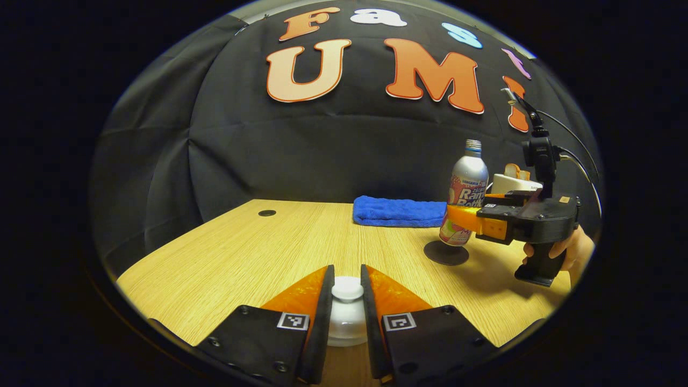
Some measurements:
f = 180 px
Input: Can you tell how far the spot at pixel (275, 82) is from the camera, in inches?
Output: 17.4
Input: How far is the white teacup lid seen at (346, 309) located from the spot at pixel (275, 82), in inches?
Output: 27.3
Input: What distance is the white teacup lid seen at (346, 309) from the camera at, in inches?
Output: 3.5
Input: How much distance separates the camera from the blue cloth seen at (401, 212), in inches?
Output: 18.1
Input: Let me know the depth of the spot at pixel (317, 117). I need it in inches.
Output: 19.8
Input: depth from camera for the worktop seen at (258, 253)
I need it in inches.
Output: 11.4
